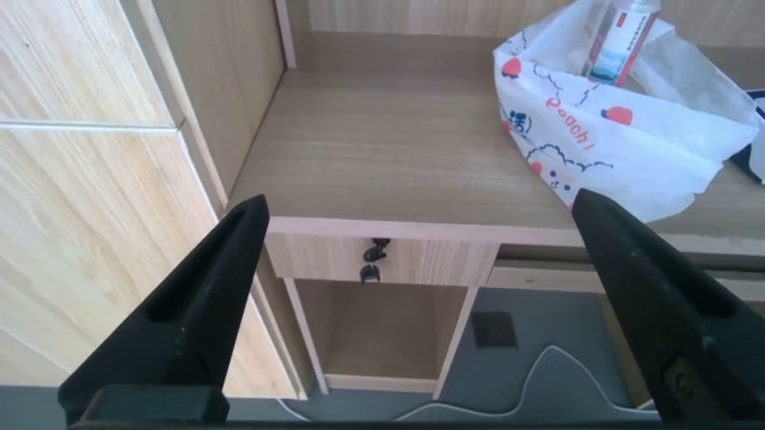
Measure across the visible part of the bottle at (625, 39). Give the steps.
True size ≈ 5.6 cm
Endpoints: (598, 27), (641, 47)
Size in pixels = √((641 − 598)² + (47 − 27)²) = 47 px
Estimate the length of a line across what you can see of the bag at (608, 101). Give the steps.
True size ≈ 28.2 cm
Endpoints: (534, 25), (699, 193)
Size in pixels = √((699 − 534)² + (193 − 25)²) = 235 px
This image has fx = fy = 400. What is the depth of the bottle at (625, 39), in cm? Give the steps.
Depth = focal length × true size / size in pixels = 400 × 5.6 / 47 = 47.7 cm
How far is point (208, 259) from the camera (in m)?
0.100
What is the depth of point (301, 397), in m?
0.903
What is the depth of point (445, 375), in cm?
83.2
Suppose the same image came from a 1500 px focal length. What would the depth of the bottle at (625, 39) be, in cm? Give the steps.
Depth = focal length × true size / size in pixels = 1500 × 5.6 / 47 = 178.7 cm
